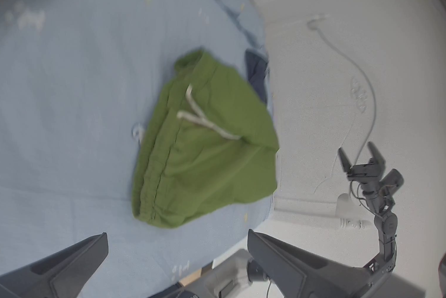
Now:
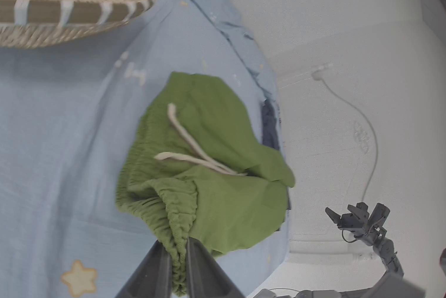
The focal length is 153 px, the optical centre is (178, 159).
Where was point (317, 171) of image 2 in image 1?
[308, 127]
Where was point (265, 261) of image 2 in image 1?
[242, 222]
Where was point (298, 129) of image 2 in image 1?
[289, 80]
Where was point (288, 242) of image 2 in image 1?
[273, 199]
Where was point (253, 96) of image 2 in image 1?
[229, 37]
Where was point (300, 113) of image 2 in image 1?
[291, 63]
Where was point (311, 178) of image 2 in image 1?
[301, 134]
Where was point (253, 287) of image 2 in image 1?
[226, 251]
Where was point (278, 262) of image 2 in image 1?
[261, 223]
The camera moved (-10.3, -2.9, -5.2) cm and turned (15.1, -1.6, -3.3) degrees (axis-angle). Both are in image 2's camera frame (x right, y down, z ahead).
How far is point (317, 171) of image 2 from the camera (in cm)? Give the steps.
Match in image 1: (308, 127)
Lens distortion: too large to triangulate
Depth by eye ≈ 75.0 cm
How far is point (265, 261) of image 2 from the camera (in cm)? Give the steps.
Match in image 1: (242, 222)
Lens distortion: too large to triangulate
Depth by eye ≈ 43.6 cm
